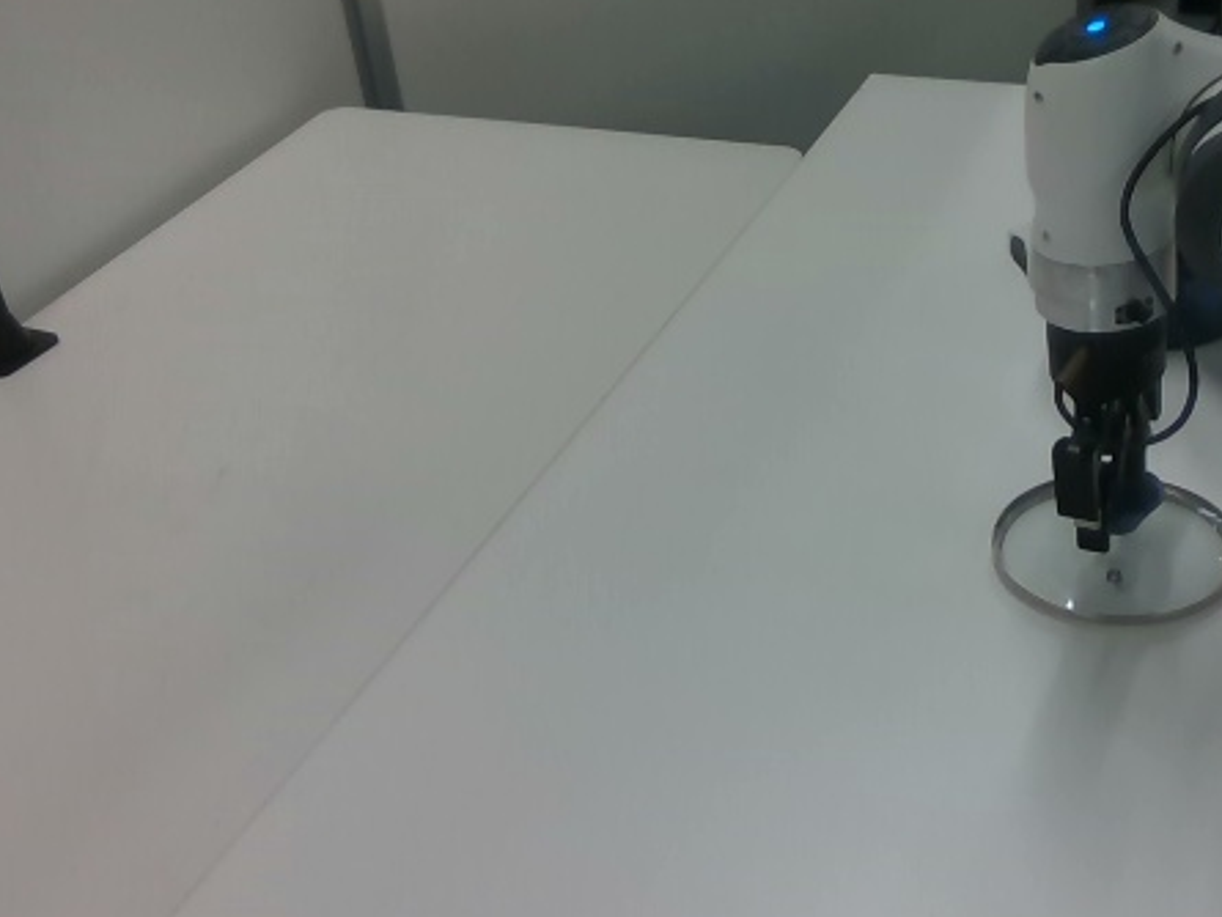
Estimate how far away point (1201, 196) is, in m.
0.891
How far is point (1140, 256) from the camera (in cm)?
99.4
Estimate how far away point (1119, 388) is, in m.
1.053
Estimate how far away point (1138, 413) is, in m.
1.113
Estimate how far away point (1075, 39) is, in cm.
94.2
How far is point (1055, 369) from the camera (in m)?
1.073
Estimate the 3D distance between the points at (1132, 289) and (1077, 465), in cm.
11.9
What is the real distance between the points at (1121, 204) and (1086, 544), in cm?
25.1
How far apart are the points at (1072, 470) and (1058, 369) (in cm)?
6.6
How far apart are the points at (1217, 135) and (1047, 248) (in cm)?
13.6
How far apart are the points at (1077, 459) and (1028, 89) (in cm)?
23.3
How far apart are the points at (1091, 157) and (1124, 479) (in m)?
0.295
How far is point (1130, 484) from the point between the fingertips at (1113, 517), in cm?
3.5
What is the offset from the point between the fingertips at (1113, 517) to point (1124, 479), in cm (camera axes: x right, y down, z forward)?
1.2, -2.7, 2.0
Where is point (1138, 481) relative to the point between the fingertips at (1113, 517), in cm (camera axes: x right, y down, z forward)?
2.1, -2.5, 1.6
